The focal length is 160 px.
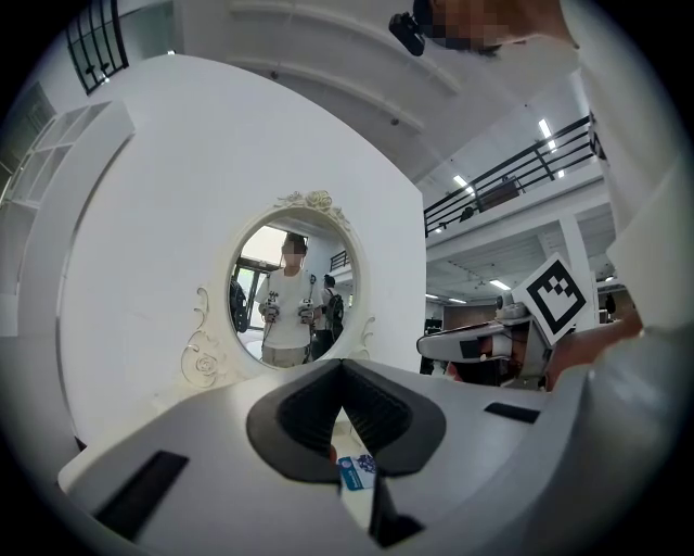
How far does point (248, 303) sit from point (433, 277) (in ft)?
15.273

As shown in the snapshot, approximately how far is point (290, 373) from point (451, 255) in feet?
11.064

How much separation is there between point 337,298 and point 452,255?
2.997m

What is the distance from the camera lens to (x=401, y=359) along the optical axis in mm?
710

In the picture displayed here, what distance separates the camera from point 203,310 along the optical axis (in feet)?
1.290

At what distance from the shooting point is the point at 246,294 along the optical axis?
48.1 cm

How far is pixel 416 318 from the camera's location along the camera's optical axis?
80.3 cm

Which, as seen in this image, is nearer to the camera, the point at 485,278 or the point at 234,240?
the point at 234,240

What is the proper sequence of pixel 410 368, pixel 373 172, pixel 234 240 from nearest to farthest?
pixel 234 240 < pixel 410 368 < pixel 373 172

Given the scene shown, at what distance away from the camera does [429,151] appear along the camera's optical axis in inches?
136.19

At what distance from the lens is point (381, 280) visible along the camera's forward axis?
28.41 inches

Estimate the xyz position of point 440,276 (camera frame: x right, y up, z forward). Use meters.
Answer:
(2.578, 0.027, 4.037)

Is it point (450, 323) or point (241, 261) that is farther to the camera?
point (450, 323)

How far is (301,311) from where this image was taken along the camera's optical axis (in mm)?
548

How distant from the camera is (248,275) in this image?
19.41 inches

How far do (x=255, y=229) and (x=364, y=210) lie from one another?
1.612 feet

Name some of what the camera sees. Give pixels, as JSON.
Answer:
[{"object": "mirror", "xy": [287, 288]}]

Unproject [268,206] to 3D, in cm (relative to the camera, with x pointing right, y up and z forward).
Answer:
(-27.1, 25.0, 52.5)
